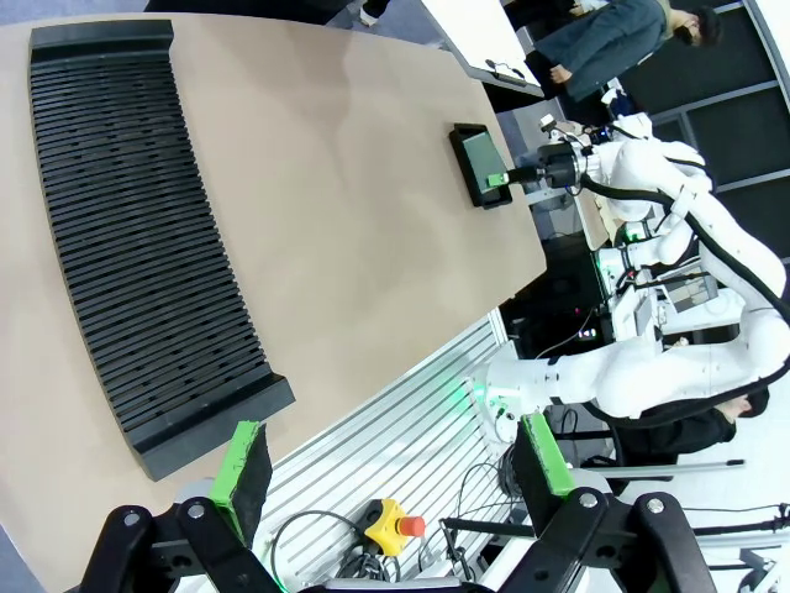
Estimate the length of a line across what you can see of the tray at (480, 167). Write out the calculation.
Physical size ~ 19.3 cm
Edge pixels: (466, 123), (497, 207)
Size in the image = sqrt((497 - 466)**2 + (207 - 123)**2) = 90 px
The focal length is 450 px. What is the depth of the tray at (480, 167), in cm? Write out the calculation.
Distance from the camera = focal length * physical size / size in the image = 450 * 19.3 / 90 = 96.5 cm
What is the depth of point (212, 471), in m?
0.424
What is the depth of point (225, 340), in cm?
44.9
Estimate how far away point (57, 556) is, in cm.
28.4
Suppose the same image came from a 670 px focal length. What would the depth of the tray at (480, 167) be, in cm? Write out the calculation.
Distance from the camera = focal length * physical size / size in the image = 670 * 19.3 / 90 = 143.7 cm
